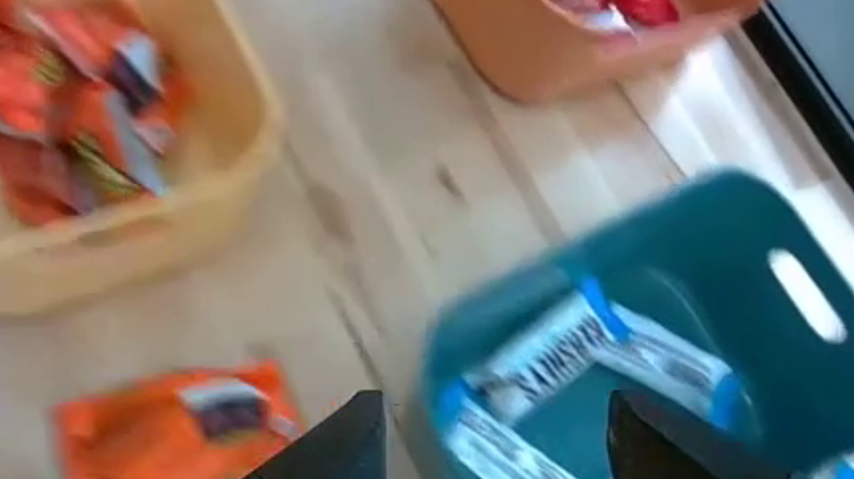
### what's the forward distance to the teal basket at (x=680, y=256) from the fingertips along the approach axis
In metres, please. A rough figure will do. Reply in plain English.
Projected onto the approach axis, the distance from the fingertips to the teal basket comes to 0.23 m.

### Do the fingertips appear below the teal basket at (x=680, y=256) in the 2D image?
Yes.

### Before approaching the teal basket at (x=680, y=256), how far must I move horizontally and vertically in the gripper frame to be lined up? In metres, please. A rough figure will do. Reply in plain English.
To line the gripper up with the teal basket at (x=680, y=256) in its own frame, it should move 0.11 m right and 0.03 m down.

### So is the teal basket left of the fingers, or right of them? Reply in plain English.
The teal basket lies to the gripper's right.

